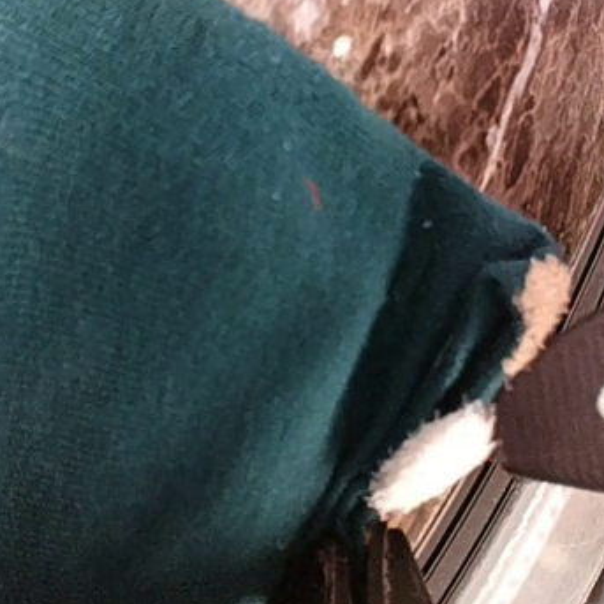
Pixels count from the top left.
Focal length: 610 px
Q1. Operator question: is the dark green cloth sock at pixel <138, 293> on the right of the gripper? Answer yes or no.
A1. No.

